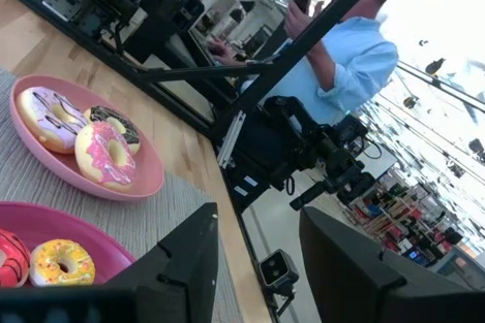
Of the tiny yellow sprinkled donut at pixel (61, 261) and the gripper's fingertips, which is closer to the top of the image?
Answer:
The gripper's fingertips are closer to the top edge than the tiny yellow sprinkled donut at pixel (61, 261).
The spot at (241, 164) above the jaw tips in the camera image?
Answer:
Yes.
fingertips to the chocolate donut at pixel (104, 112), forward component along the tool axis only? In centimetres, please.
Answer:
Roughly 34 centimetres ahead of the tips.
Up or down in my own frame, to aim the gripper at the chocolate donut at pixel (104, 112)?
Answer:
The gripper should go down.
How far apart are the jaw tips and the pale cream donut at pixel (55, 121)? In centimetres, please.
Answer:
31 centimetres in a straight line.
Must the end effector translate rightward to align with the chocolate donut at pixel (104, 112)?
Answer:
no
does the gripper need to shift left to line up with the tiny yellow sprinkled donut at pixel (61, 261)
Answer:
yes
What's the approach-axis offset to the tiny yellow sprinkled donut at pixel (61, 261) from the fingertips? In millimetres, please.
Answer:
Looks like 114 millimetres.
